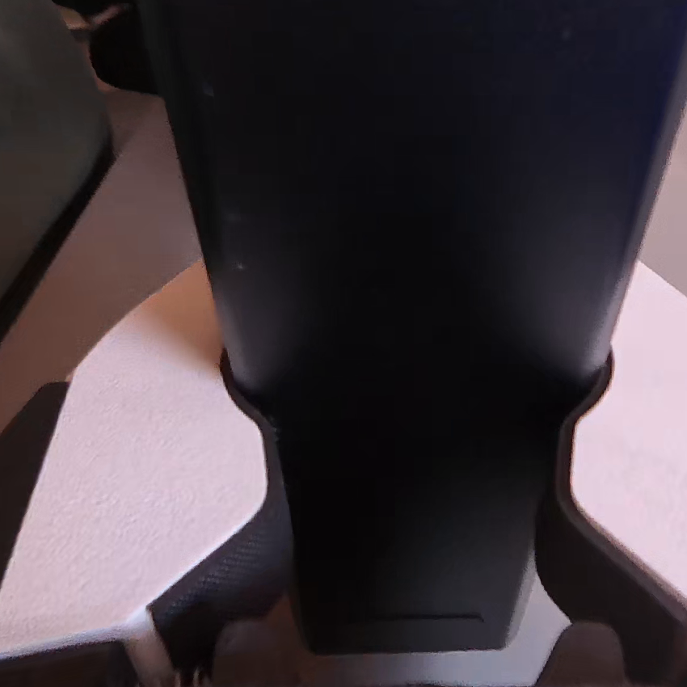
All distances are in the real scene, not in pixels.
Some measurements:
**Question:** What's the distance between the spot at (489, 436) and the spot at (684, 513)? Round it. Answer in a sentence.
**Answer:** A straight line from the spot at (489, 436) to the spot at (684, 513) would be 1 inch long.

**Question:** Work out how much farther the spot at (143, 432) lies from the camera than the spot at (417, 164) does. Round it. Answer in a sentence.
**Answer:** The spot at (143, 432) is farther from the camera than the spot at (417, 164) by 1 inch.

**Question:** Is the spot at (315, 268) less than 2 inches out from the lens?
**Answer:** Nope.

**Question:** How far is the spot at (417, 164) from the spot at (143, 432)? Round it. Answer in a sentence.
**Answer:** The straight-line distance between the spot at (417, 164) and the spot at (143, 432) is 2 inches.

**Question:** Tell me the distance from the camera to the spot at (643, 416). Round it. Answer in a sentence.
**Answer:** Relative to the camera, the spot at (643, 416) sits at a depth of 3 inches.

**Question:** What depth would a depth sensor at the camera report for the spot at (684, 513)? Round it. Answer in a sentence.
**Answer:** The camera is separated from the spot at (684, 513) by 3 inches.

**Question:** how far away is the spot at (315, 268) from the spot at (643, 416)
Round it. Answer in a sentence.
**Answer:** As the crow flies, the spot at (643, 416) to the spot at (315, 268) is 2 inches.

